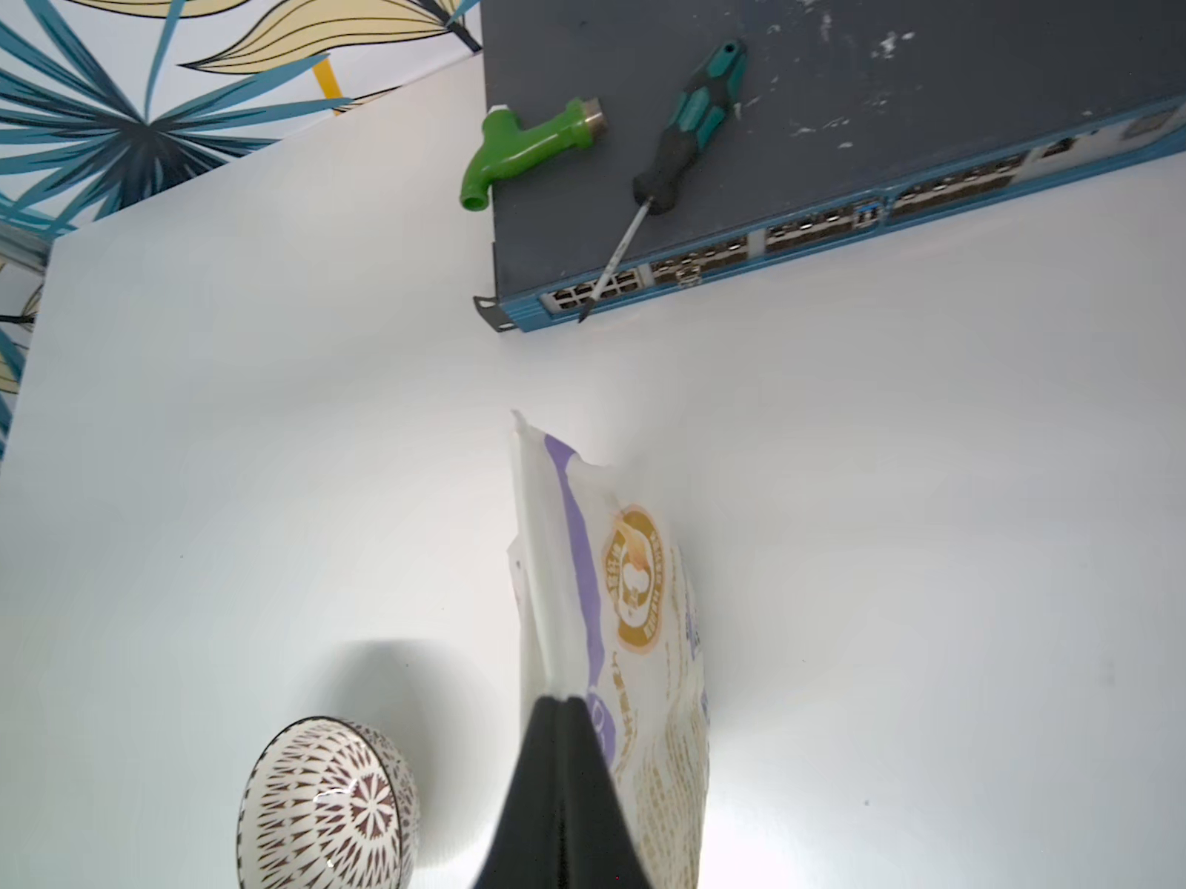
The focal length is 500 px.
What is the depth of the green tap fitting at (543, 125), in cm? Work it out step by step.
Physical size ≈ 9.2 cm
Opposite edges: (464, 172), (589, 99)
Size in the image = √((589 − 464)² + (172 − 99)²) = 145 px
Depth = focal length × physical size ÷ size in the image = 500 × 9.2 ÷ 145 = 31.7 cm
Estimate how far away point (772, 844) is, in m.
0.251
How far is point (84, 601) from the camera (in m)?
0.468
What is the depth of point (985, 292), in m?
0.274
